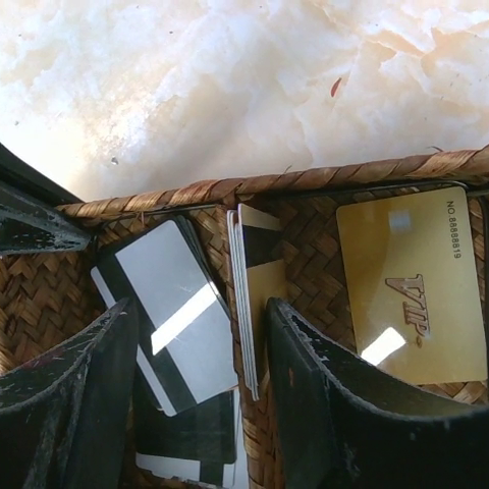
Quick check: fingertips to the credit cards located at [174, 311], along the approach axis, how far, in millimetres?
37 mm ahead.
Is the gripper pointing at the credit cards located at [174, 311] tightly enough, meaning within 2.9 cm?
no
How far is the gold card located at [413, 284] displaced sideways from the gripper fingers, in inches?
It's 3.6 in to the right.
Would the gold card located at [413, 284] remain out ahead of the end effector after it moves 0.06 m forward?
no
